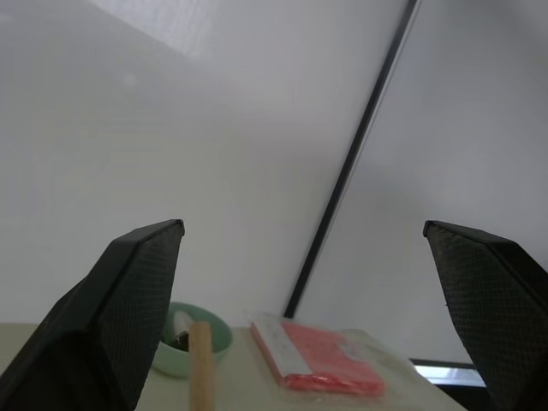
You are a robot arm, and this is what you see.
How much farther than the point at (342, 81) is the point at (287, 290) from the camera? The extra depth of the point at (287, 290) over the point at (342, 81) is 5.9 in.
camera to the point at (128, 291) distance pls Measured from the camera, the point at (128, 291) is 2.7 in away.
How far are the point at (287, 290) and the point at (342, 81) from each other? A string stretched from the point at (287, 290) to the point at (342, 81) would measure 22.7 in.
